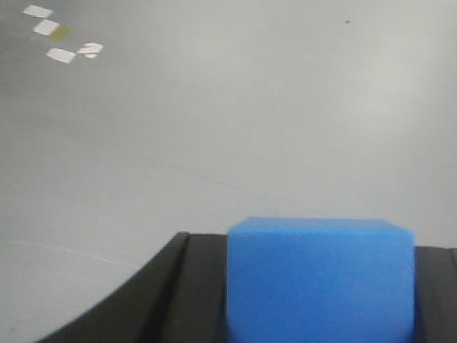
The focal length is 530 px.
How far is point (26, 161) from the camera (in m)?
1.17
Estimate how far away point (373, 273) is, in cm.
9.8
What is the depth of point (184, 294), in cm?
9.9
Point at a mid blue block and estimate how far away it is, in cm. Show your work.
Pixel: (321, 290)
Edge pixels: (228, 318), (412, 320)
Apparent size = sqrt((412 - 228)**2 + (320 - 318)**2) = 184 px
Real size ~ 3.4 cm
Distance from the camera = focal length * real size / apparent size = 530 * 3.4 / 184 = 9.8 cm
